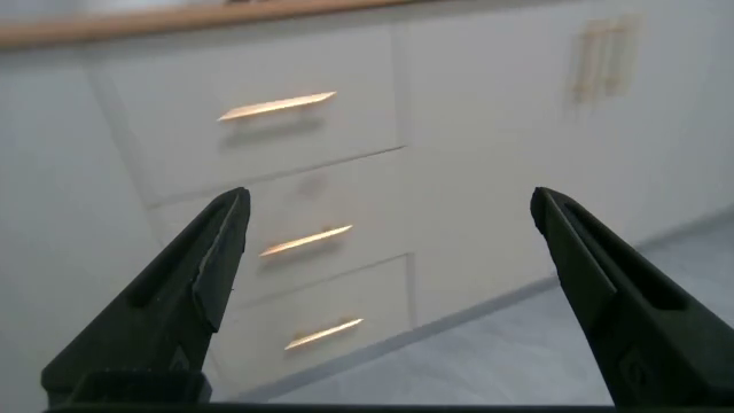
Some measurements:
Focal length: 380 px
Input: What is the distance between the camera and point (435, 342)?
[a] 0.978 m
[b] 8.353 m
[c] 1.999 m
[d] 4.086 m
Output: a
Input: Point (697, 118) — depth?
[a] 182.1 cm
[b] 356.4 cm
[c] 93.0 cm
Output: c
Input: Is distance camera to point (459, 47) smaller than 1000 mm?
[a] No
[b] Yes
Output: b
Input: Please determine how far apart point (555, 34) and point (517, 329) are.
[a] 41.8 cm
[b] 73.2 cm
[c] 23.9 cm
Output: b
